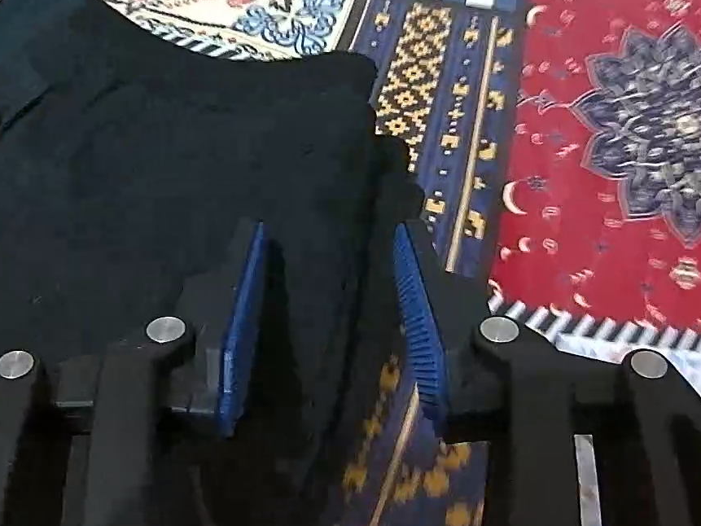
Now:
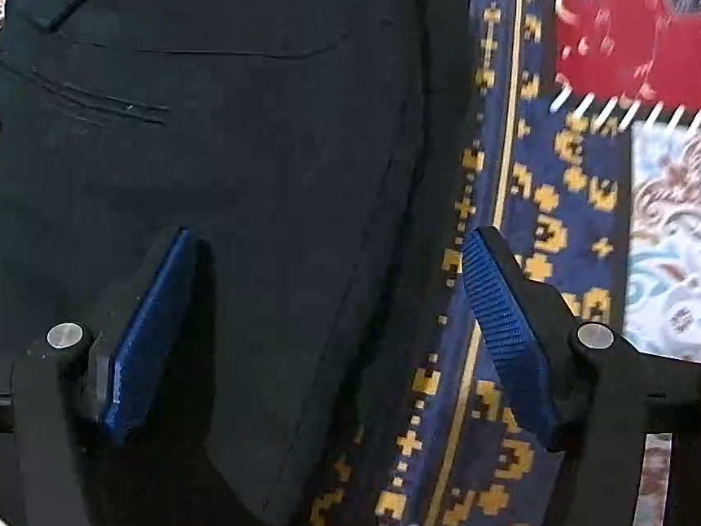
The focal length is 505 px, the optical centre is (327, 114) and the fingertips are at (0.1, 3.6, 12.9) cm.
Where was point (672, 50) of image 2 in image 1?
[617, 254]
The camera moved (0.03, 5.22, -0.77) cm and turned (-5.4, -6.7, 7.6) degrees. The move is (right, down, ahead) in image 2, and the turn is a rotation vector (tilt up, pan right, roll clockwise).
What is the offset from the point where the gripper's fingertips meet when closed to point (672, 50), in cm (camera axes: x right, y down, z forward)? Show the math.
Match in image 1: (617, 254)
Lens distortion: too large to triangulate
Estimated depth: about 17.7 cm
Right of the camera: about 14.7 cm
Down from the camera: about -2.8 cm
Offset = (right, down, depth) - fingertips = (14.7, -2.8, 17.7) - (0.1, 3.6, 12.9) = (14.6, -6.4, 4.8) cm
Would the fingertips close on that exact spot? no
